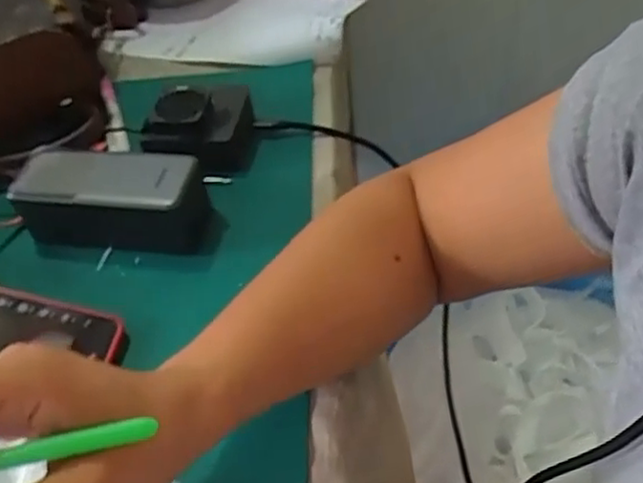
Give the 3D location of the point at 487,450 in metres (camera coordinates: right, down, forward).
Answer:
(0.194, 0.245, 0.824)

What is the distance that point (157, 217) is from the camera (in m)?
0.469

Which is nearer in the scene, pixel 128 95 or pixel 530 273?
pixel 530 273

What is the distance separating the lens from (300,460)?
14.98 inches

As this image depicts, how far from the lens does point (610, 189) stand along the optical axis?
0.322m

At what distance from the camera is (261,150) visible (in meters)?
0.568

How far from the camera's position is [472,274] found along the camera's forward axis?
439 mm

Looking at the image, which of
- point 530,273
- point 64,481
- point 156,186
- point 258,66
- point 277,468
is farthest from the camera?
point 258,66

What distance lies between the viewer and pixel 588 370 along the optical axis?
94.0 centimetres

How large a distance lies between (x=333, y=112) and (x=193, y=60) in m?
0.146

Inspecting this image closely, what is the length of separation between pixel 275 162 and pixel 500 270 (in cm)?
22.0

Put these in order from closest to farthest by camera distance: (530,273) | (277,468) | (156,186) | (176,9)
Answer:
1. (277,468)
2. (530,273)
3. (156,186)
4. (176,9)

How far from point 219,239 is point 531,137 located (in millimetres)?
236

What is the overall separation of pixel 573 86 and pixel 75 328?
0.324 m

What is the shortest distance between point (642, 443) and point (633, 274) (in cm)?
7.0

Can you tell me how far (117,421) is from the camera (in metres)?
0.271

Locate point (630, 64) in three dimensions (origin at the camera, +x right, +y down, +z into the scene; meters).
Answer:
(0.132, -0.076, 0.303)

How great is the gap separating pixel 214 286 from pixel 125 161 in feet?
0.368

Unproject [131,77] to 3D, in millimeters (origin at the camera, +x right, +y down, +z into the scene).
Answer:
(-176, -151, 650)

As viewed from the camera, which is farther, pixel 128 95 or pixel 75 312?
pixel 128 95

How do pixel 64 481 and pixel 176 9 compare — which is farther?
pixel 176 9

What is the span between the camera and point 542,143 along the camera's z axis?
15.69 inches

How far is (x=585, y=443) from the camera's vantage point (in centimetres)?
80.0
